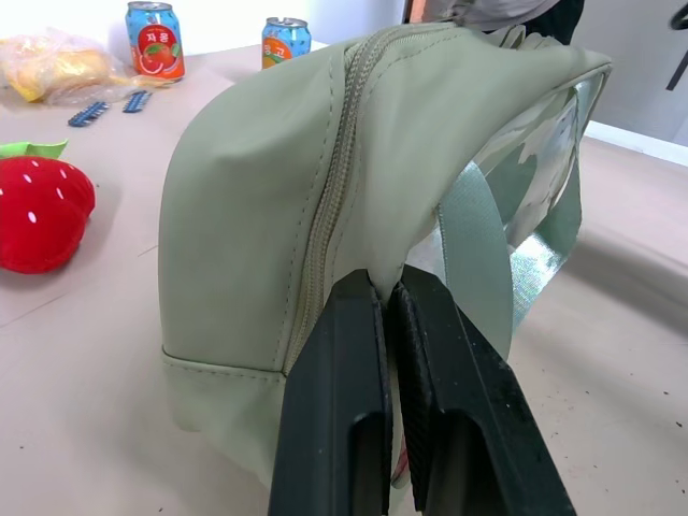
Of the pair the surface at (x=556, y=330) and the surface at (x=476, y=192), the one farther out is the surface at (x=556, y=330).
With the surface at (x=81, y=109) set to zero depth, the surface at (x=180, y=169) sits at -35.3 centimeters.
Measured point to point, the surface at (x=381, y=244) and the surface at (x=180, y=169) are 5.6 centimeters apart.
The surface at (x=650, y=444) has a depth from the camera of 21.4 centimeters.
